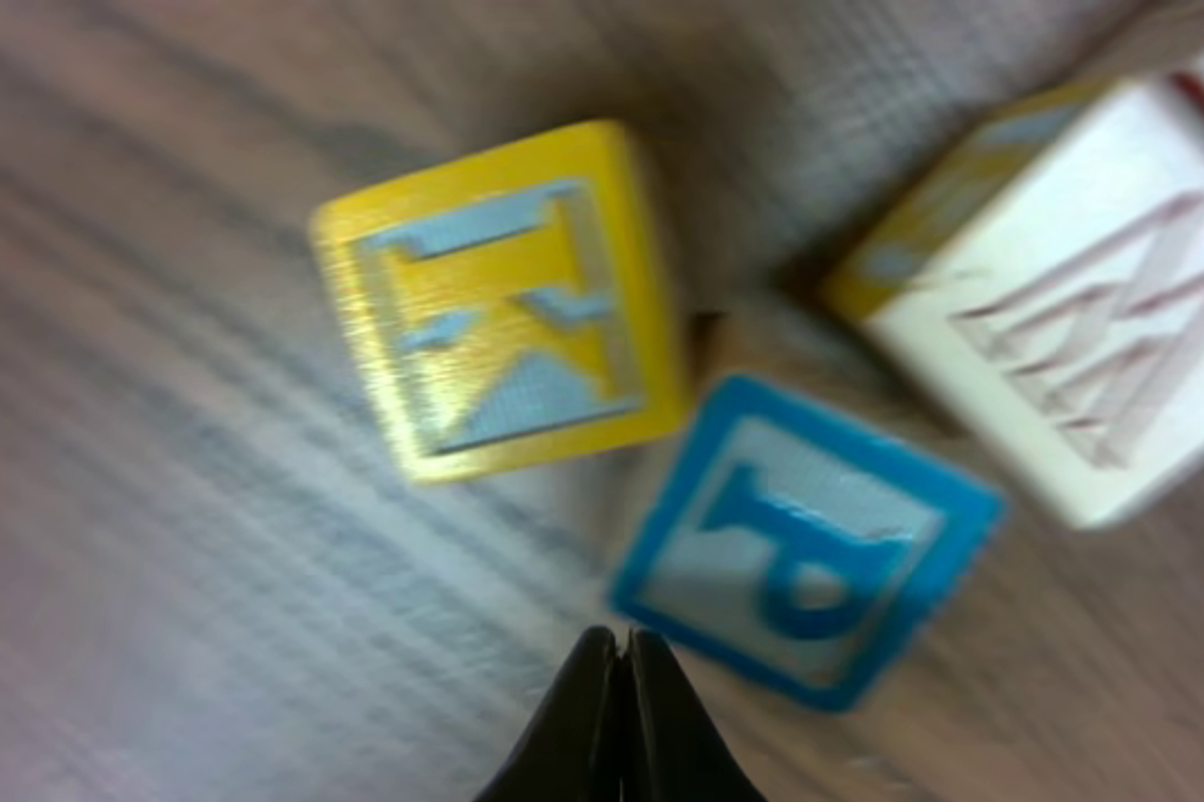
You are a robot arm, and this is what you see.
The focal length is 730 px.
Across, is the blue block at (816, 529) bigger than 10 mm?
Yep
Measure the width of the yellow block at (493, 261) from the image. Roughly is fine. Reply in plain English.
I'd estimate 31 mm.
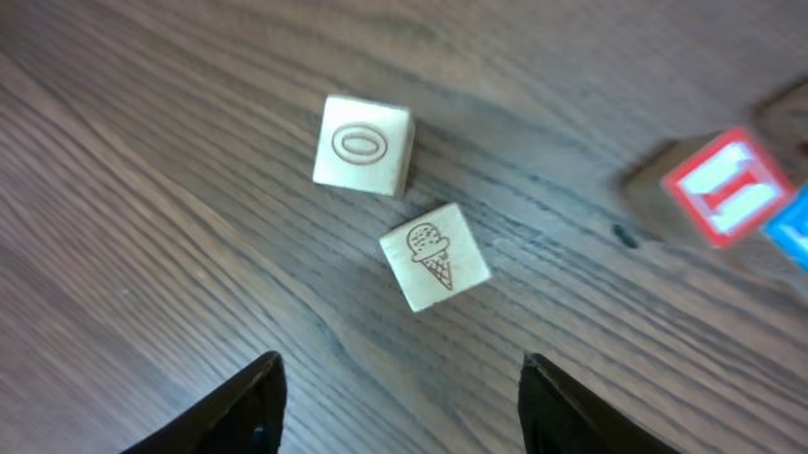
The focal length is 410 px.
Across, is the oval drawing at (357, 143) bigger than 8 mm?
Yep
